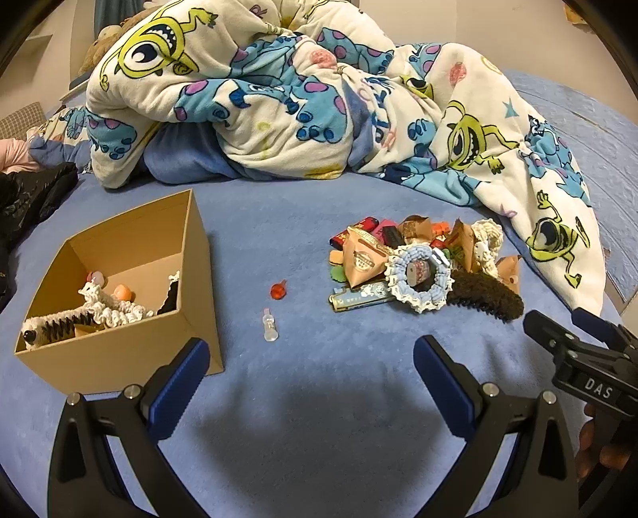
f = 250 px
Quick one: the surface at 206,357 nearer the lens than the surface at 478,214? yes
The surface at 206,357 is how far from the surface at 225,150 in inches? 15.9 inches
depth of the surface at 316,434
Give it in inches. 5.5 inches
